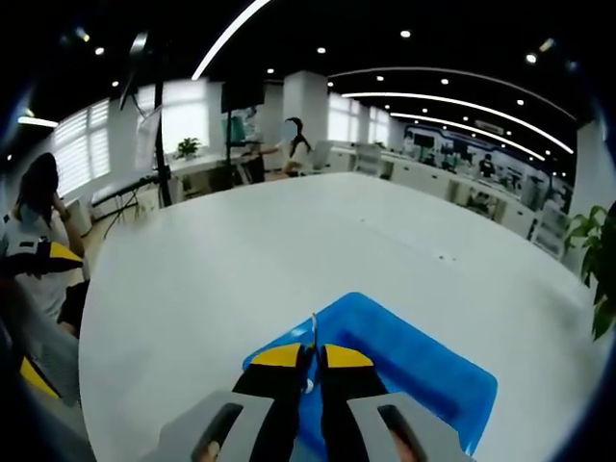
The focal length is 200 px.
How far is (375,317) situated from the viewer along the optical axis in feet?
0.544

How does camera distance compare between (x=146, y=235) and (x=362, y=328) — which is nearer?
(x=362, y=328)

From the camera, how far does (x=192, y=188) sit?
9.531 ft

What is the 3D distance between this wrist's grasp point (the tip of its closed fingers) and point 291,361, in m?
0.049

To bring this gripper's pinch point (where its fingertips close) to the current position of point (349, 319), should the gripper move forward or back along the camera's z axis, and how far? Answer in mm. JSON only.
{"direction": "forward", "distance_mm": 57}

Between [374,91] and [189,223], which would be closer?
[189,223]

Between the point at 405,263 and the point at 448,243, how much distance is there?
171 mm

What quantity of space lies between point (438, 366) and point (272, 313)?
179 mm

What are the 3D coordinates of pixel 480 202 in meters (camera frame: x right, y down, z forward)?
(3.342, -0.864, 2.892)

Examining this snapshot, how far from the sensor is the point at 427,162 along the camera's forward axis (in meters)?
4.373

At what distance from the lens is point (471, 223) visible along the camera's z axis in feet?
1.705

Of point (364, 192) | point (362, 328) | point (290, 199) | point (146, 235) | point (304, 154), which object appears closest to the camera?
point (362, 328)

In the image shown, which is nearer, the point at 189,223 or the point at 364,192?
the point at 189,223

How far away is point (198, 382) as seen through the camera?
0.441 feet

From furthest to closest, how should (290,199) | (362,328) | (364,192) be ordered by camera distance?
(364,192)
(290,199)
(362,328)

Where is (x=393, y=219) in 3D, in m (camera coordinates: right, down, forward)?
(0.207, -0.067, 0.478)

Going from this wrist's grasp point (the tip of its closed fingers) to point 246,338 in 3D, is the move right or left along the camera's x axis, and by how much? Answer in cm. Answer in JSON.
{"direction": "left", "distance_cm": 6.9}

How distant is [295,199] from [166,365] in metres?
0.517

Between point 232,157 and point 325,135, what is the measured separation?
294.0cm

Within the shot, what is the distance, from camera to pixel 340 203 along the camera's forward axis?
0.561 meters

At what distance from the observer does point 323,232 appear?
1.312 feet

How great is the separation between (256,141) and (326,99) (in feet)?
10.193

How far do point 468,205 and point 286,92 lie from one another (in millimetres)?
4413

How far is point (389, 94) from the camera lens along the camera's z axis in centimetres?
361.2

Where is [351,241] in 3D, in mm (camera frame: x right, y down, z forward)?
(77, -10, 374)

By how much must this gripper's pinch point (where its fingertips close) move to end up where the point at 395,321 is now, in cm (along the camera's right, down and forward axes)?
(6.7, 0.1, 2.7)

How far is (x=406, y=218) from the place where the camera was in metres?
0.491
